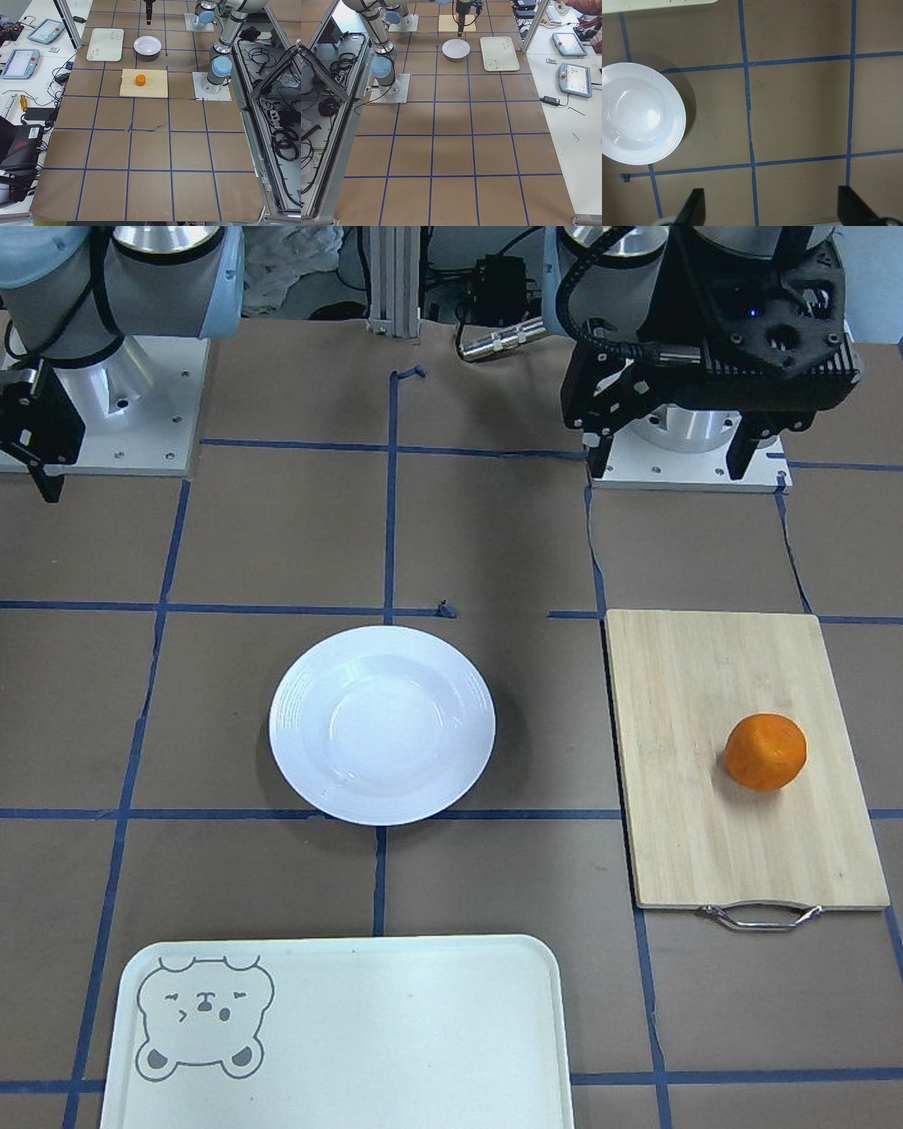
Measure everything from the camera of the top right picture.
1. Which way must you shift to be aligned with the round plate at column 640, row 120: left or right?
left
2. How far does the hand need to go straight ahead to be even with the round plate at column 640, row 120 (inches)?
12.9
